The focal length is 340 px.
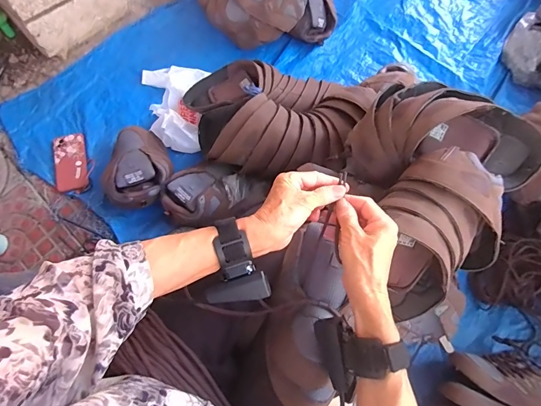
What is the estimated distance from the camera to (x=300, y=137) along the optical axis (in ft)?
2.475

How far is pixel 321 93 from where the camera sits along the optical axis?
34.25 inches

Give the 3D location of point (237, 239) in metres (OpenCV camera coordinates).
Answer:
(-0.035, 0.037, 0.350)

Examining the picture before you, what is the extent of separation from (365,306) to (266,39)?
874 mm

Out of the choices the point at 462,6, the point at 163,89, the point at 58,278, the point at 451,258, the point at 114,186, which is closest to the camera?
the point at 58,278

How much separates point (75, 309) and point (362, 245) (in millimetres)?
275

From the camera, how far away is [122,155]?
31.71 inches

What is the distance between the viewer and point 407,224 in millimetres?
470

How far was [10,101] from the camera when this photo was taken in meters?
0.955

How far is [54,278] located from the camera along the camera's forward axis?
283 mm

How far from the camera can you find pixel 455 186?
1.642 feet

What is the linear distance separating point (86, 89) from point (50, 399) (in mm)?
945

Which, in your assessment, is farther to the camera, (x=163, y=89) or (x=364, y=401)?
(x=163, y=89)

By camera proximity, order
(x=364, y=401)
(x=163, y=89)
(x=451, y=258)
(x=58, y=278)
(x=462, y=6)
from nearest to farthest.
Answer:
(x=58, y=278)
(x=364, y=401)
(x=451, y=258)
(x=163, y=89)
(x=462, y=6)

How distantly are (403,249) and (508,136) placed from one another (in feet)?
0.854

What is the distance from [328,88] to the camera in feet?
2.864

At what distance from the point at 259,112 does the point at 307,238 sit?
39.1 cm

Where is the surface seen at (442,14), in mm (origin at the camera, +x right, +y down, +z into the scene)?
(585, -646, 1197)

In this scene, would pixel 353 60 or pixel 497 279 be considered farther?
pixel 353 60

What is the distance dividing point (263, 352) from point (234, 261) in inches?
6.24

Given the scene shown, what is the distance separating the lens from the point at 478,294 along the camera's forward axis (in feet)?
2.788

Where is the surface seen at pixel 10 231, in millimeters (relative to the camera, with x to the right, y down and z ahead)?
(-681, 74, 852)
